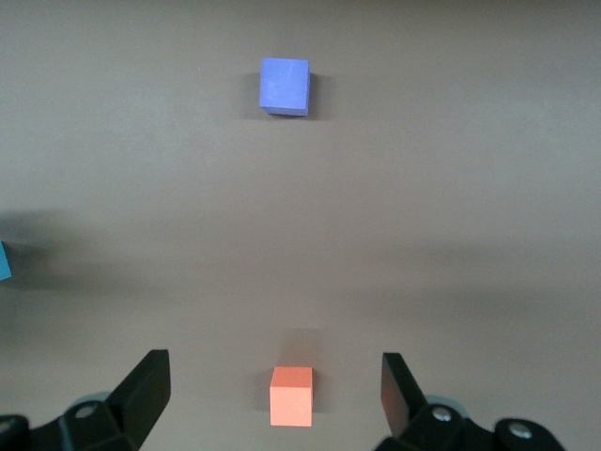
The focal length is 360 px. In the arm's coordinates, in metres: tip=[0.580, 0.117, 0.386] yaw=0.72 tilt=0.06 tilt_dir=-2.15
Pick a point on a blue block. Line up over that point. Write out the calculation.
Blue block: pixel (285, 77)
Where the gripper would land: (308, 232)
Gap right in the picture ≈ -0.024 m
Gap up in the picture ≈ 0.207 m
Picture right, in the arm's axes = (cos(yaw), sin(yaw)) = (cos(0.72), sin(0.72)) = (0.752, 0.659)
Picture up, in the arm's axes = (-sin(yaw), cos(yaw)) = (-0.659, 0.752)
Move = gap right * picture right + gap up * picture up = -0.024 * (0.752, 0.659) + 0.207 * (-0.659, 0.752) = (-0.154, 0.140) m
New position = tip + move = (0.580, 0.117) + (-0.154, 0.140) = (0.426, 0.257) m
Length of the move = sqrt((-0.154)^2 + 0.140^2) = 0.208 m
Lined up before moving (within 0.02 m)? 0.208 >= 0.02, so no
